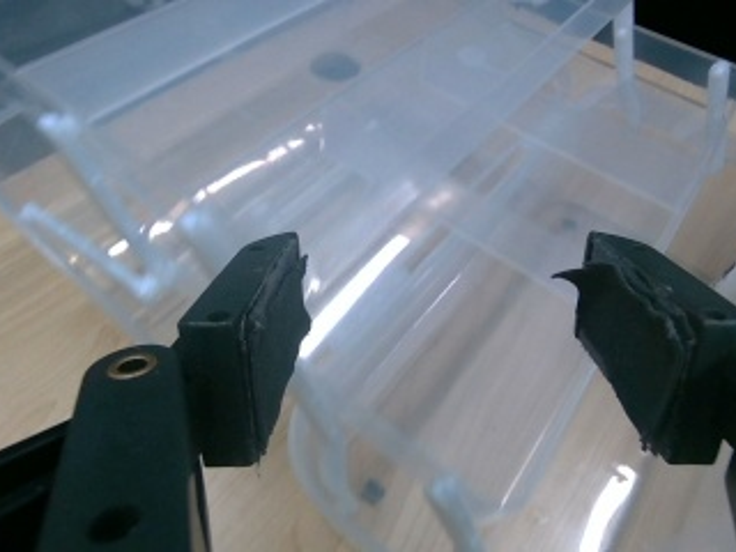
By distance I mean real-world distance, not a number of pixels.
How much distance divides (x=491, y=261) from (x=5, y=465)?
12.91 inches

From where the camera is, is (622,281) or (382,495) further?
(382,495)

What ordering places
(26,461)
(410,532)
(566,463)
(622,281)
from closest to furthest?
(26,461), (622,281), (410,532), (566,463)

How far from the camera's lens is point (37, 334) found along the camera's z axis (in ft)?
1.063

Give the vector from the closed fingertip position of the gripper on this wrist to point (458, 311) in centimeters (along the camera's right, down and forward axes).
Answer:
(4.4, 1.7, 22.6)

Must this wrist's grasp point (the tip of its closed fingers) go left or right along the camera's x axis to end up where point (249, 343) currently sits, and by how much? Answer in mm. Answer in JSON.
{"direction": "left", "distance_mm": 36}

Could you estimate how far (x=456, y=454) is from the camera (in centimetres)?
28.4

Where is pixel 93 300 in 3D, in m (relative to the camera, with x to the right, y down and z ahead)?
(-0.178, 0.016, 0.338)

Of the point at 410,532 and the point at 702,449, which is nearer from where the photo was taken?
the point at 702,449

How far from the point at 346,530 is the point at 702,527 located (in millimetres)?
196

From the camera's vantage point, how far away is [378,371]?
0.312 m

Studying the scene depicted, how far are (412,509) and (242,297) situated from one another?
226mm

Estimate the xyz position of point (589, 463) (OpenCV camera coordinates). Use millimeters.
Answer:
(129, 109, 280)

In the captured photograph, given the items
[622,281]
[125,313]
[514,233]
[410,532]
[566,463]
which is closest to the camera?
[622,281]

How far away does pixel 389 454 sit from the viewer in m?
0.278

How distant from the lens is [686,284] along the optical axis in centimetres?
8.1

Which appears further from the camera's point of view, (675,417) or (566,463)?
(566,463)

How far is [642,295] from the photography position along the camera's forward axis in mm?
83

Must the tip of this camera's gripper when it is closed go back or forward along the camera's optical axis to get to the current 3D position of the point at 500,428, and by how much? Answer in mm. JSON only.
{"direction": "forward", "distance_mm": 179}

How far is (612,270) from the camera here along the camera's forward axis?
92mm

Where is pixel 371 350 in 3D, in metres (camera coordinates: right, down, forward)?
(0.003, 0.048, 0.320)

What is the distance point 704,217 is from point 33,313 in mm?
504

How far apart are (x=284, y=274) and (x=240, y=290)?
0.043 ft

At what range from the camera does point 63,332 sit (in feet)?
1.066

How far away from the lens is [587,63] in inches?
19.95

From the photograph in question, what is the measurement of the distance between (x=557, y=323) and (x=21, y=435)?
32.9 cm

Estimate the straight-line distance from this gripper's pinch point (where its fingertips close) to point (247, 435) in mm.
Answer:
53
